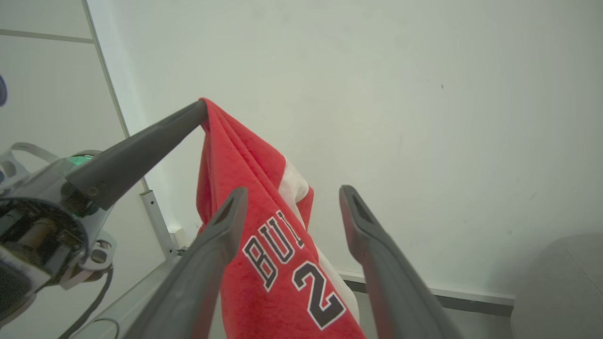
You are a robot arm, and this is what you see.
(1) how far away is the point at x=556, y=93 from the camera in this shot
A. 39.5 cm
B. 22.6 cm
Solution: A
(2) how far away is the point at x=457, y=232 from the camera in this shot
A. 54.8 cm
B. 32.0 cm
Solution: A
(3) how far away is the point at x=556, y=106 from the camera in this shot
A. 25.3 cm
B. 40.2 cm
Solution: B
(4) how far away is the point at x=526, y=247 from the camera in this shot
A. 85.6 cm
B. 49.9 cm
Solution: B
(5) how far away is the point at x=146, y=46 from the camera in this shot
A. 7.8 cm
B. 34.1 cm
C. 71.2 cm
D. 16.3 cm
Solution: C
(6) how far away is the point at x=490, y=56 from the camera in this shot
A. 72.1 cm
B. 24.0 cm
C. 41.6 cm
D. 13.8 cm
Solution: C
